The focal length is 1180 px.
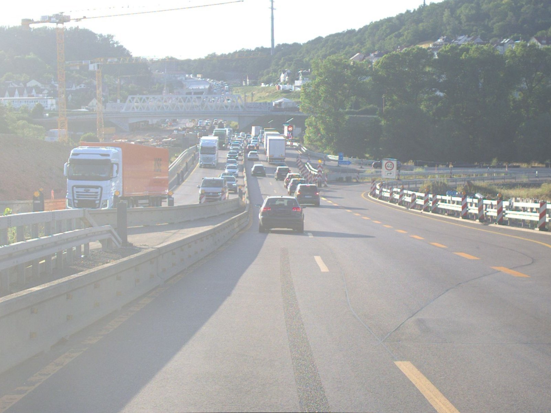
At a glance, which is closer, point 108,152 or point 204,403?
point 204,403

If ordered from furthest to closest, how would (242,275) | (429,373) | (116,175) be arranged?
(116,175) → (242,275) → (429,373)

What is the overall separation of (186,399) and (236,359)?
225 cm

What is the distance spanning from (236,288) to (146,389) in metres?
9.81

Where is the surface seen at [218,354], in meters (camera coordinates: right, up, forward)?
(-0.57, -1.45, 11.67)

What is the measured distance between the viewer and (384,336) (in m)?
13.2

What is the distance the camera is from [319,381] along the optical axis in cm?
1007

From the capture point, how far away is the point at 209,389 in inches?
377

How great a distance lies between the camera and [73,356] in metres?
11.3

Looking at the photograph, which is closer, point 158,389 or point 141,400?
point 141,400

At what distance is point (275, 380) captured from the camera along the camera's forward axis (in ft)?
33.0

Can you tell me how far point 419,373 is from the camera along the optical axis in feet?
34.6

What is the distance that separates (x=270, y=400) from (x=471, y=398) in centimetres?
158

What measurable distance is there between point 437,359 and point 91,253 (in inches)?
637

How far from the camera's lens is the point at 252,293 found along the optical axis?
730 inches

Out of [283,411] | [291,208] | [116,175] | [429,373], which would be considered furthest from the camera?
[116,175]

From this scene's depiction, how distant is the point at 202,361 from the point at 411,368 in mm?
1942

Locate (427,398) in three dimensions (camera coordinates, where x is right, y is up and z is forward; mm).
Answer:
(1182, -1485, 9221)

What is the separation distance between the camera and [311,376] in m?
10.5

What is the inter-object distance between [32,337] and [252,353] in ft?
7.34

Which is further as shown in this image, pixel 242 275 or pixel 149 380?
pixel 242 275

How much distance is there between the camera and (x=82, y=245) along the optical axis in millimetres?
22543

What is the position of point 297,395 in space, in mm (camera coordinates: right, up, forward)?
(171, -1474, 9249)
